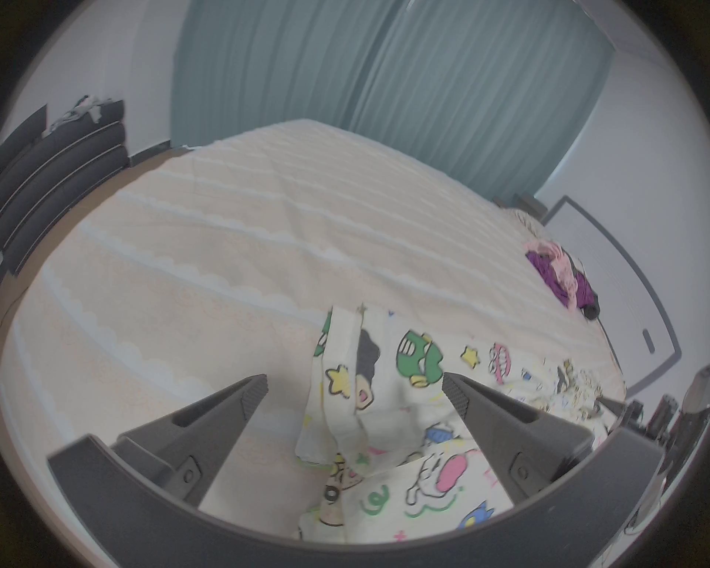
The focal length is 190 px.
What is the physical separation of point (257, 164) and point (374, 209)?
0.747 feet

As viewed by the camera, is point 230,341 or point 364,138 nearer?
point 230,341

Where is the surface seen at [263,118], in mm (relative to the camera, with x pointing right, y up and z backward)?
(-680, 1239, -1069)

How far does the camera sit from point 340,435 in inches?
3.81

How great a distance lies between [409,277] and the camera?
0.708ft

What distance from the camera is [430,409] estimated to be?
123mm

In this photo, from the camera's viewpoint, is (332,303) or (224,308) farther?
(332,303)

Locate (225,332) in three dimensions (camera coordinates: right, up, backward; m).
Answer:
(-0.087, -0.033, -0.113)

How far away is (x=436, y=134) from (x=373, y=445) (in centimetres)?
165.9

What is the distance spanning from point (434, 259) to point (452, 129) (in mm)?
1464

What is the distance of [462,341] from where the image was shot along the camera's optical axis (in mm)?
178

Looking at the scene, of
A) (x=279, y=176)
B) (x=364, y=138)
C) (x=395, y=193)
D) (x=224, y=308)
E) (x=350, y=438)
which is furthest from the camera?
(x=364, y=138)

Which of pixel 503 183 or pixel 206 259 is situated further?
pixel 503 183

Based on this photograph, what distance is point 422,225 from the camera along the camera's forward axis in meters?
0.330

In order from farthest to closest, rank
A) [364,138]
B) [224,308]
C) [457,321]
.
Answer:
[364,138]
[457,321]
[224,308]

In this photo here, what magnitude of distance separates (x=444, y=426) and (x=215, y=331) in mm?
179

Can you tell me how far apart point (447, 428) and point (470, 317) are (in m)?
0.138

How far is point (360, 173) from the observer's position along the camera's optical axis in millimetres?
418

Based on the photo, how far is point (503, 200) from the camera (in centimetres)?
143.4

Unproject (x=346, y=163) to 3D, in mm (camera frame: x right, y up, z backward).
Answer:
(-19, 308, -438)

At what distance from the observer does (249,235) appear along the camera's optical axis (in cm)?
17.6

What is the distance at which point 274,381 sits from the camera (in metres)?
0.106

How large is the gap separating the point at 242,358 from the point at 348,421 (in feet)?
0.256
